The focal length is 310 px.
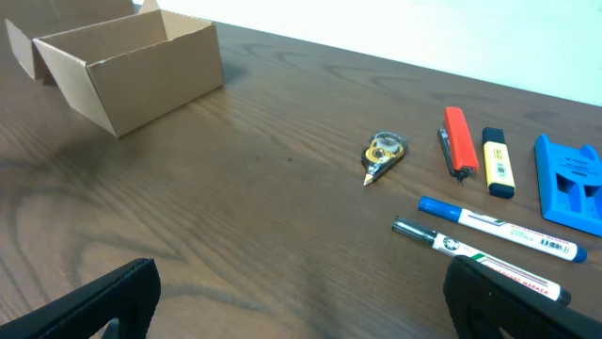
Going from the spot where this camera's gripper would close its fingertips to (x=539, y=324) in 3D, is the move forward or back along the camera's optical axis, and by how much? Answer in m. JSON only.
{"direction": "back", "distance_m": 0.035}

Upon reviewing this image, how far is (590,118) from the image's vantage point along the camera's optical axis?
17.69 inches

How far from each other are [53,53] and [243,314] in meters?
0.388

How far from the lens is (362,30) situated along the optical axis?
0.608 metres

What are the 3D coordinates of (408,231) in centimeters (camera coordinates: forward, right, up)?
(28.0, 10.2, -5.8)

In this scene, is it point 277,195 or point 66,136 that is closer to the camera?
point 277,195

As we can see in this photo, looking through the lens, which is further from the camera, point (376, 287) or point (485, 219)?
point (485, 219)

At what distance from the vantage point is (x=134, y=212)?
0.306 metres

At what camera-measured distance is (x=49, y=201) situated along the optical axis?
0.316 meters

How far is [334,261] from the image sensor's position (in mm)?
267

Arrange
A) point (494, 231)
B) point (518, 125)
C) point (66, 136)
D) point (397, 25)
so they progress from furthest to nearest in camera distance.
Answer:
point (397, 25) → point (518, 125) → point (66, 136) → point (494, 231)

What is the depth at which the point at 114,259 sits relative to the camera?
266 millimetres

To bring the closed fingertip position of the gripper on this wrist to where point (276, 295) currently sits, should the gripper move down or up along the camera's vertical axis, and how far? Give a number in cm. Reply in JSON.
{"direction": "down", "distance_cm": 6.7}

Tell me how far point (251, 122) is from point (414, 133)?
0.225 meters

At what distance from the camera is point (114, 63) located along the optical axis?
35.1 centimetres

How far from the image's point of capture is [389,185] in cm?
33.7

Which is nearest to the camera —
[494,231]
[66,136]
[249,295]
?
[249,295]

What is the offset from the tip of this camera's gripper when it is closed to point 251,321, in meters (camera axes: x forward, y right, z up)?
(0.133, -0.035, -0.080)

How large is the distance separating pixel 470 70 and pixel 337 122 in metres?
0.301

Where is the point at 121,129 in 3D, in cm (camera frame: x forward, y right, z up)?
(39.8, -23.1, 5.1)

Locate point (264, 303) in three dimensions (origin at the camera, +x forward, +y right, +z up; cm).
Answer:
(23.9, -2.6, -10.6)

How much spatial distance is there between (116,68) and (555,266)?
491 mm

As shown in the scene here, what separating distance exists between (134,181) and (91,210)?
5.1cm

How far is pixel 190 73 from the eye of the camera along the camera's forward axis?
17.60 inches

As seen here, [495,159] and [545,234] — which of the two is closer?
[545,234]

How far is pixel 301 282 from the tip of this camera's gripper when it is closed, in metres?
0.168

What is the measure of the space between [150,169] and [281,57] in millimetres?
364
